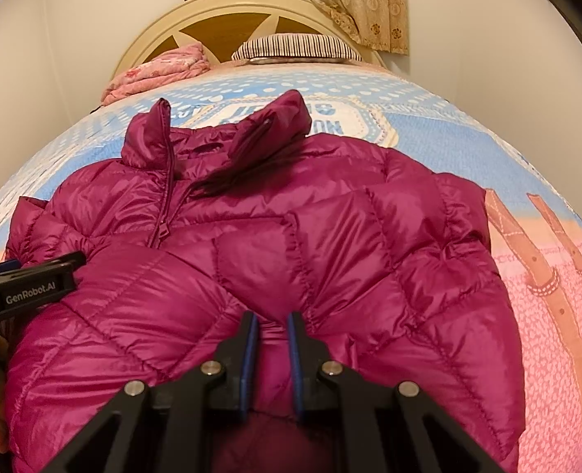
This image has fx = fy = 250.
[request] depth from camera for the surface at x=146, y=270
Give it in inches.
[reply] 4.2
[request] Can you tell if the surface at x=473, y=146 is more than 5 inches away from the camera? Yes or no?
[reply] yes
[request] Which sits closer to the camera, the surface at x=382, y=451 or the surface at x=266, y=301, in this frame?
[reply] surface at x=382, y=451
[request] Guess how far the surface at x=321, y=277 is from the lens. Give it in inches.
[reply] 4.3
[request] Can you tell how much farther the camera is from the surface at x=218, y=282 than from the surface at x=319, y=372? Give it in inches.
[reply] 1.7
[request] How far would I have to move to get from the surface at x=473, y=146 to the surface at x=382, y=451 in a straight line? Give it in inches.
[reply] 16.8
